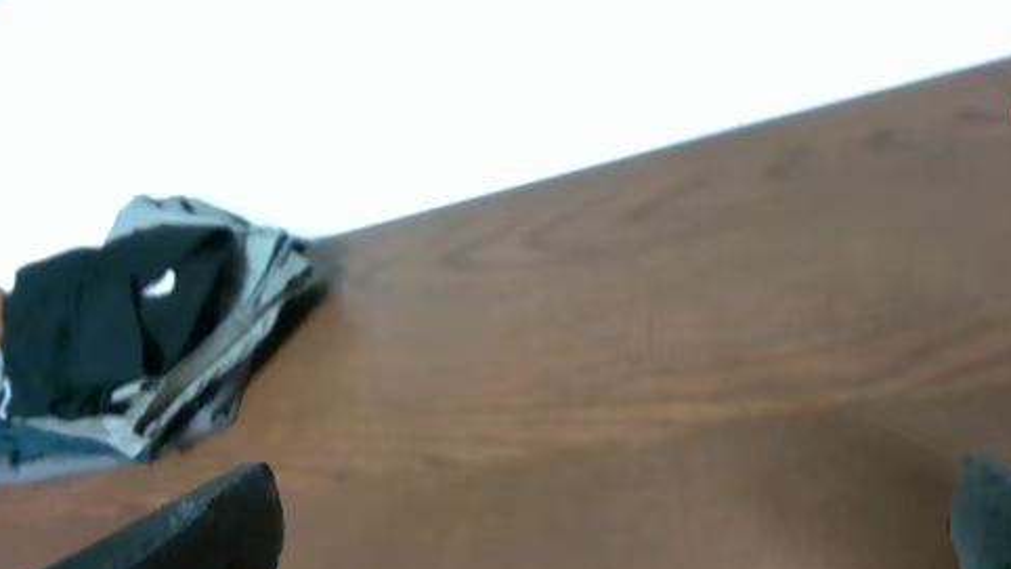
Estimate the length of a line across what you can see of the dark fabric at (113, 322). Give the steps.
Real span ≈ 19.5 cm
Opposite edges: (5, 330), (219, 315)
Span in the image = √((219 - 5)² + (330 - 315)²) = 215 px
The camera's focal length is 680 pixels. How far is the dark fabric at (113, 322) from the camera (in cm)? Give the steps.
Distance = focal length × real span / span in the image = 680 × 19.5 / 215 = 61.7 cm
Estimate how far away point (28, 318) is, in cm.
62.1
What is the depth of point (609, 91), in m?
0.650
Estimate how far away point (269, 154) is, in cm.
73.2
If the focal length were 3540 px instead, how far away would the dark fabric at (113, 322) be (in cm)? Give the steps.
Distance = focal length × real span / span in the image = 3540 × 19.5 / 215 = 321.1 cm
